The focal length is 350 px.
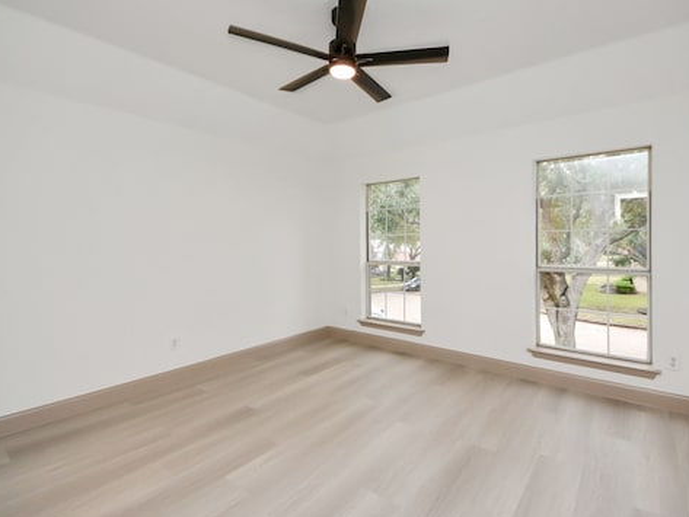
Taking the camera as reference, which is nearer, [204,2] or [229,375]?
[204,2]

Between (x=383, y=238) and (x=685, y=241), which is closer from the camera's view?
(x=685, y=241)

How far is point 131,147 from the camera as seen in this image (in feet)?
11.2

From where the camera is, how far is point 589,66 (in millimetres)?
2527

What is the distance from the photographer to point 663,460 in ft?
6.85

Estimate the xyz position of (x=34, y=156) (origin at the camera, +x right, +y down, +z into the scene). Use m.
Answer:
(-2.34, -0.79, 2.94)

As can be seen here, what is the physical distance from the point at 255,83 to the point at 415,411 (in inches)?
128

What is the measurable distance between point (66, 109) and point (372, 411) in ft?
11.4

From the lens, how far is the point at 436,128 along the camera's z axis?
12.4ft

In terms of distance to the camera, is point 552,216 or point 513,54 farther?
point 552,216

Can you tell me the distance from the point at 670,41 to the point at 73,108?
4.58 metres

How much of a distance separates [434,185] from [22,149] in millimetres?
3677

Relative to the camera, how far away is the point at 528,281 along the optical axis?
3.40 meters

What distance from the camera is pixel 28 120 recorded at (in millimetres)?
2901

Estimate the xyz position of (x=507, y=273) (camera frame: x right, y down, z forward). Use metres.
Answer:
(1.72, 0.15, 3.53)

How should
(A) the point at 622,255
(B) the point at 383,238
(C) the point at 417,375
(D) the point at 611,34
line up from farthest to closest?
(B) the point at 383,238 → (C) the point at 417,375 → (A) the point at 622,255 → (D) the point at 611,34

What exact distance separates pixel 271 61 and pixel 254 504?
306 centimetres

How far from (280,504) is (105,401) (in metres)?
2.14

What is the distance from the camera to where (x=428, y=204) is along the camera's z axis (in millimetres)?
4151

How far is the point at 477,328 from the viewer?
12.5 ft

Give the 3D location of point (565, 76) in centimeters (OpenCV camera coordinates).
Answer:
(184, -151, 267)

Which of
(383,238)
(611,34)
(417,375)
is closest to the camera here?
(611,34)

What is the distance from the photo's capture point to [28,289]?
298cm
